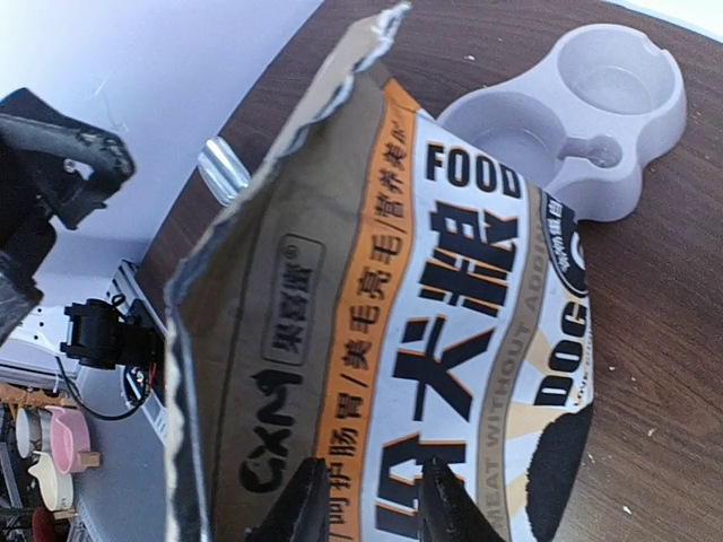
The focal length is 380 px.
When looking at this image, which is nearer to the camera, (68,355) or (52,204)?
(52,204)

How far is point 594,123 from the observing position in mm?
277

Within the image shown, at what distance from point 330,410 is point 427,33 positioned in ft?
1.68

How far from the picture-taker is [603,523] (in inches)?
8.87

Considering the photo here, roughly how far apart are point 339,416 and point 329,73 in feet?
0.36

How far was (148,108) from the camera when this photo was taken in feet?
1.73

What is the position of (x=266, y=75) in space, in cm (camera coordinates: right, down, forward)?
(-17.5, -33.4, 59.1)

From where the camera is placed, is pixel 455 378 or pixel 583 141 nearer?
pixel 455 378

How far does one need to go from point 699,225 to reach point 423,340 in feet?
1.02

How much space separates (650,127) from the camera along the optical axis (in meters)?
0.26

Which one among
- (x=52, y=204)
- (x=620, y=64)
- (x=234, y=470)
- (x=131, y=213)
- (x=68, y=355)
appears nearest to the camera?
(x=234, y=470)

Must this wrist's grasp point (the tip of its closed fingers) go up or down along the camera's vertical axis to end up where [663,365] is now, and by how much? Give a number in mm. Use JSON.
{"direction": "down", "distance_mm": 26}

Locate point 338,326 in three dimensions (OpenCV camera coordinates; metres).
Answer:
(-0.009, 0.019, 0.125)

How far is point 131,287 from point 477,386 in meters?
0.63

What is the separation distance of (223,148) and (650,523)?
631 mm

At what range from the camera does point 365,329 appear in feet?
0.42

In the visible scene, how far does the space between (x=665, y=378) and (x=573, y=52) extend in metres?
0.33

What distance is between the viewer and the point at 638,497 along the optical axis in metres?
0.22

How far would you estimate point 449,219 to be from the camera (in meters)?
0.14

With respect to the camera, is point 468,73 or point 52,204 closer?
point 52,204

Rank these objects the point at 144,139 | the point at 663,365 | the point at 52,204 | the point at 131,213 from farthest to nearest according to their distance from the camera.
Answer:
the point at 131,213 → the point at 144,139 → the point at 663,365 → the point at 52,204

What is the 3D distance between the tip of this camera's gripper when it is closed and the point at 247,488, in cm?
3.9

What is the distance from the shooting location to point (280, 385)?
11.1cm

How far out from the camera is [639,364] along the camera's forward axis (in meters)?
0.26

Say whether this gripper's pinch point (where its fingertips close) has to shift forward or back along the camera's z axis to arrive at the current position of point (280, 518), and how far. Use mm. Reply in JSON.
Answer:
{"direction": "back", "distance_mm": 29}

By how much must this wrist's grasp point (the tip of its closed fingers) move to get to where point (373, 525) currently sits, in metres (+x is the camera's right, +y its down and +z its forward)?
(0.001, 0.036, 0.022)

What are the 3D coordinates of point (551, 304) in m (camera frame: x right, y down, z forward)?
(0.084, 0.016, 0.160)
